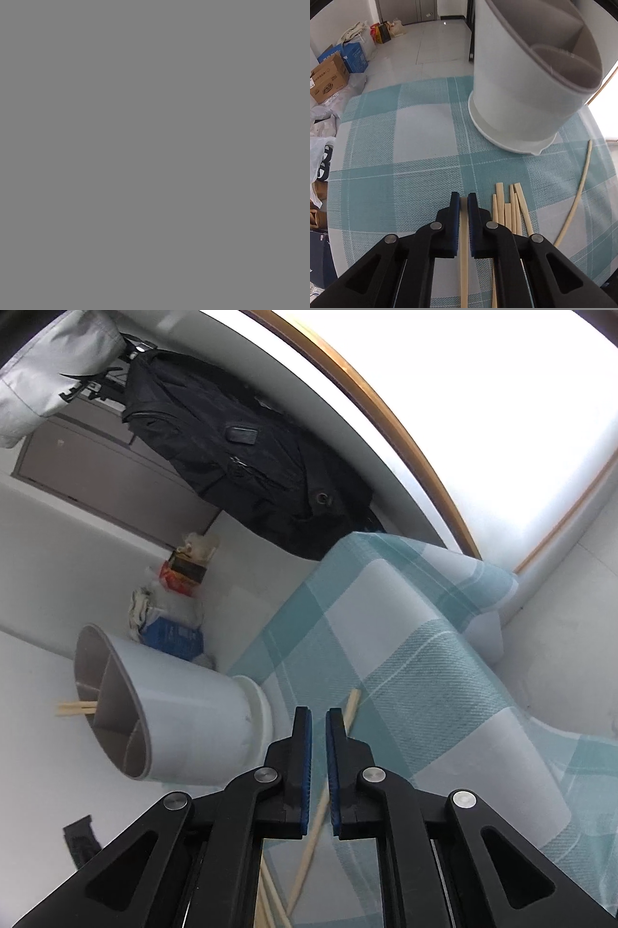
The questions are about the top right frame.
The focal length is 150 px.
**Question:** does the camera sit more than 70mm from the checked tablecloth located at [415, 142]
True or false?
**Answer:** true

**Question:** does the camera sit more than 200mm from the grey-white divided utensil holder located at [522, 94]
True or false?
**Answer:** false

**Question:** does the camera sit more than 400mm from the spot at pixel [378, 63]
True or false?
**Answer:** true

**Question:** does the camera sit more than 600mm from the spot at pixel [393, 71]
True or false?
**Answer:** true

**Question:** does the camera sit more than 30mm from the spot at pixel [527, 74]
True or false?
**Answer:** true

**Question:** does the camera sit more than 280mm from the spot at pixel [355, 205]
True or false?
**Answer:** false

